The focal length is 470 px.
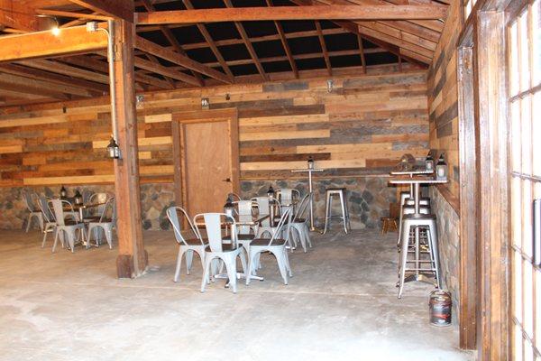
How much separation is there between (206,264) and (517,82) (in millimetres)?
3417

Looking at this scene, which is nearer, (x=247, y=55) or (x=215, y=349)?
(x=215, y=349)

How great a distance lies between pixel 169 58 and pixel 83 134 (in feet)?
13.5

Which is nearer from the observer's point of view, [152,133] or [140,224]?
[140,224]

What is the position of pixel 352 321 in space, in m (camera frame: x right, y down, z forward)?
(0.67, 1.16, 3.88)

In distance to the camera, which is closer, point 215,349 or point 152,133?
point 215,349

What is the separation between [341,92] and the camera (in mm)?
8398

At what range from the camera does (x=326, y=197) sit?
8289mm

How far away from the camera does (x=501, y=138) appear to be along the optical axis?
2463mm

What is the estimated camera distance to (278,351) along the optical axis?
11.1 feet

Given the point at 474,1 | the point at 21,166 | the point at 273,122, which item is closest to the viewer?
the point at 474,1

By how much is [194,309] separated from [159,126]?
18.7 ft

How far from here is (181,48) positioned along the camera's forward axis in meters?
7.59

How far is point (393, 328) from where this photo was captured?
3.70 metres

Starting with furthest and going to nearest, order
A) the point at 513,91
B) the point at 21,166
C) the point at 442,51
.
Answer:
the point at 21,166
the point at 442,51
the point at 513,91

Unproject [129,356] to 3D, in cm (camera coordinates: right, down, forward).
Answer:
(-101, 126, 338)

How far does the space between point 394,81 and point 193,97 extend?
3.78 m

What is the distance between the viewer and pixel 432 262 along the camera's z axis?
461 cm

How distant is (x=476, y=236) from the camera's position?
2.68 meters

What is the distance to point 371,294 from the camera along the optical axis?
456 cm

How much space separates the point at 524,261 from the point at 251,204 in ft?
12.6

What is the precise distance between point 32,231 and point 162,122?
11.7 ft

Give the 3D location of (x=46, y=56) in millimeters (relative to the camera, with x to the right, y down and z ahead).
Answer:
(-2762, -1528, 5828)
